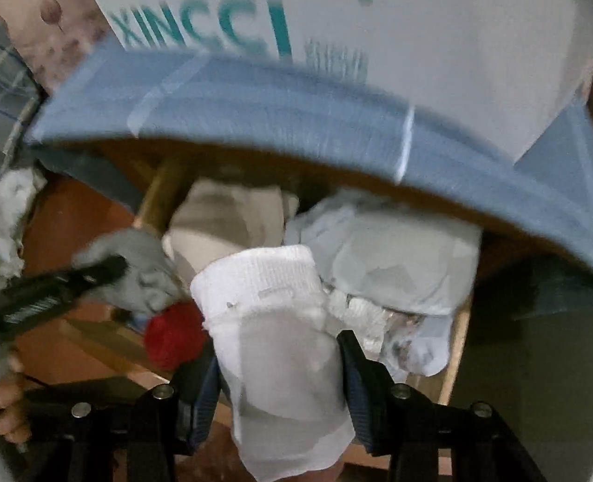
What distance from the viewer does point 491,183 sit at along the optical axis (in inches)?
4.01

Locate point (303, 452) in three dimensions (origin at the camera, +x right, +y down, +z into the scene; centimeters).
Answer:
(0.4, 8.5, 9.3)

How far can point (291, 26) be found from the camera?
11.1cm

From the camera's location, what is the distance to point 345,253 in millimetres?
261

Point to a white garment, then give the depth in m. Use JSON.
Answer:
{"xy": [278, 347], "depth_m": 0.101}

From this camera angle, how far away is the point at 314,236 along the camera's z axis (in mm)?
274

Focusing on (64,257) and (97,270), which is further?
(64,257)

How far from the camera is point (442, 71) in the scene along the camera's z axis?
9.4 cm

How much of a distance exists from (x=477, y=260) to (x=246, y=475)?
23.97 inches

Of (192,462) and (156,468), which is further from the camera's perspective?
(192,462)

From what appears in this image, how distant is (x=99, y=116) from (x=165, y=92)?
48mm

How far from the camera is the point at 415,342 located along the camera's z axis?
246 mm

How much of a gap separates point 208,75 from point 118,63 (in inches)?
4.40

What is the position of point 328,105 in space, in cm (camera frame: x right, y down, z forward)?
(1.5, -6.2, 12.0)

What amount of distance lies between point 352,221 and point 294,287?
156 mm

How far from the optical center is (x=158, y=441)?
0.053m

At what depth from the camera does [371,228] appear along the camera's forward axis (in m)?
0.247

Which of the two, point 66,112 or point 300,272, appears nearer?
point 300,272
